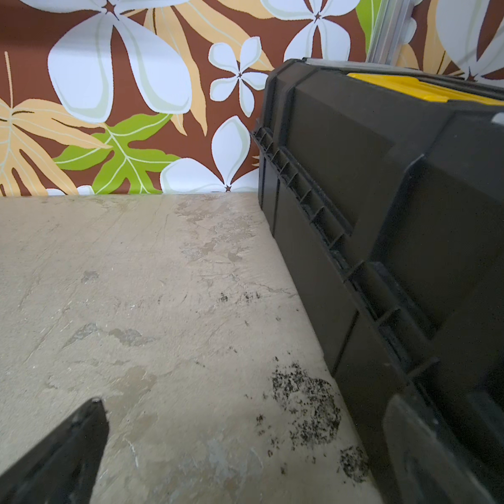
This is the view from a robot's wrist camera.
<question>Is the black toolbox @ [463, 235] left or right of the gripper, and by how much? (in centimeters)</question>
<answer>right by 8.2 centimeters</answer>
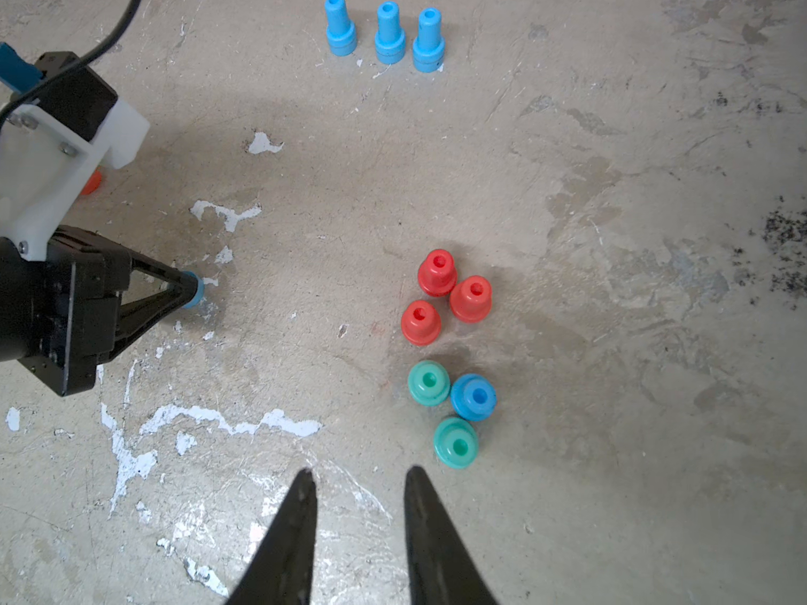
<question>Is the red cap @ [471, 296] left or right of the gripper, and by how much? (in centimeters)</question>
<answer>right by 6.6 centimeters</answer>
